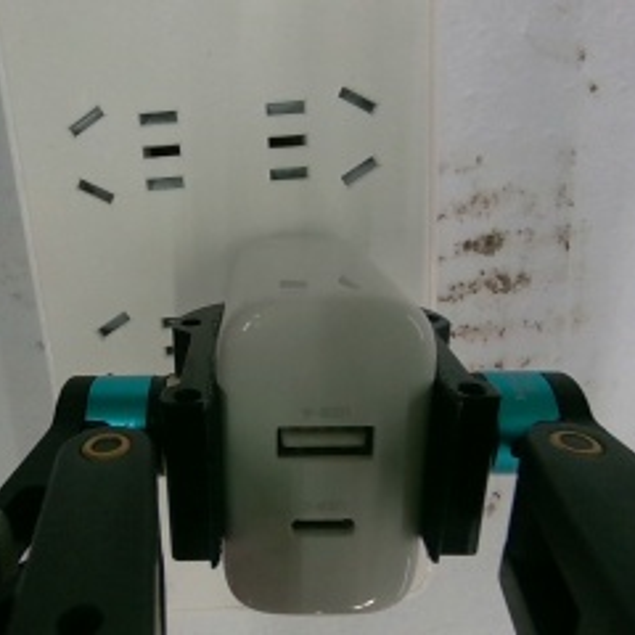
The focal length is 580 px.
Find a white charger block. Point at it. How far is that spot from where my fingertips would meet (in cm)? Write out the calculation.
Where the fingertips would meet: pixel (290, 350), depth: about 11.2 cm
White charger block: pixel (326, 358), depth: about 7.7 cm
Forward = object depth - fingertip depth = 7.7 - 11.2 = -3.5 cm
Right of the fingertips: about 0.2 cm
Down from the fingertips: about -0.1 cm
Straight-line distance = sqrt(forward^2 + right^2 + down^2) = sqrt((-3.5)^2 + 0.2^2 + (-0.1)^2) = 3.5 cm
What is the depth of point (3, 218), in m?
0.15
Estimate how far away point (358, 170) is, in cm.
11.7
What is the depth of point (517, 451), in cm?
8.0
